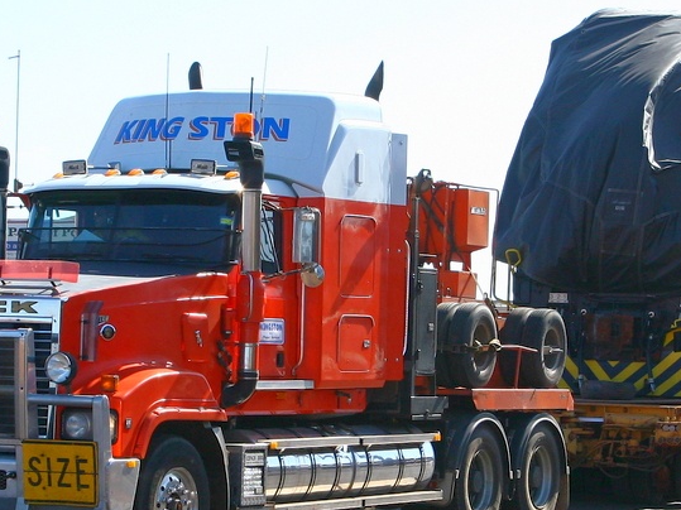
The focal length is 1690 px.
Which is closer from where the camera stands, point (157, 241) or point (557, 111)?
point (157, 241)

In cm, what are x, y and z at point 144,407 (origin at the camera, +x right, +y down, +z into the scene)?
(-140, 109, 1207)

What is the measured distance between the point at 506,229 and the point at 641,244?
5.71 feet

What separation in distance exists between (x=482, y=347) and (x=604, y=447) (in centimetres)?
430

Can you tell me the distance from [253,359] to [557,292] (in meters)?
8.49

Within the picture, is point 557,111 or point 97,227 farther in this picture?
point 557,111

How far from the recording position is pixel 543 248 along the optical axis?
68.1 ft

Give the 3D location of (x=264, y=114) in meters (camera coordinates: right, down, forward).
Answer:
(-0.66, -1.22, 14.63)

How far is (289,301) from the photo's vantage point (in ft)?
46.4

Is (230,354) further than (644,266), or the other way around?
(644,266)

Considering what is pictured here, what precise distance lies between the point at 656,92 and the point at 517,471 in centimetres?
587

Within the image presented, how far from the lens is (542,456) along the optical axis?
57.2 ft

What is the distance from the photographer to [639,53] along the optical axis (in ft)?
68.6

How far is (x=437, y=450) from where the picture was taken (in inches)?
625

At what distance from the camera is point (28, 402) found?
11855 mm

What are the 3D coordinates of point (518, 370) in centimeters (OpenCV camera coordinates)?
(182, 118, 1734)

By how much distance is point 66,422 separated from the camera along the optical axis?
38.6 ft

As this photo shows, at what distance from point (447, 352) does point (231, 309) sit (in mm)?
3448

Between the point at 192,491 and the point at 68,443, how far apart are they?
1.47 metres

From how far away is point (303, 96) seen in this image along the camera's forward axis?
14.7 m

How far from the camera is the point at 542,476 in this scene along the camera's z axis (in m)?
17.5
